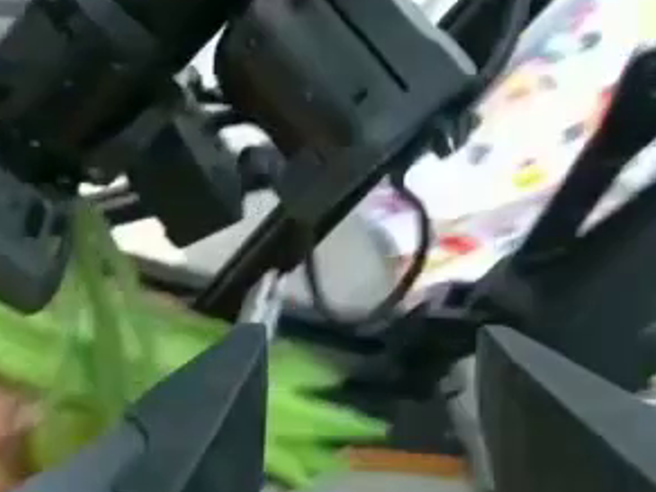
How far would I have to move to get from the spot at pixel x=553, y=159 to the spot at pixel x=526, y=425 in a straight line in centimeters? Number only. 250.5
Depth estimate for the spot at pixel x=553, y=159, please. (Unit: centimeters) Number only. 246.1
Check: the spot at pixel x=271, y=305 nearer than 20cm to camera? No.
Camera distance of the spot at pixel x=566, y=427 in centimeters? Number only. 7.6
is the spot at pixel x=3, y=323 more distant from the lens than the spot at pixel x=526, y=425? Yes.
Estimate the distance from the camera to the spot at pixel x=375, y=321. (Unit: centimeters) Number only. 76.4
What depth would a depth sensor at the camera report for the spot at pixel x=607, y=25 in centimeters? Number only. 240.2
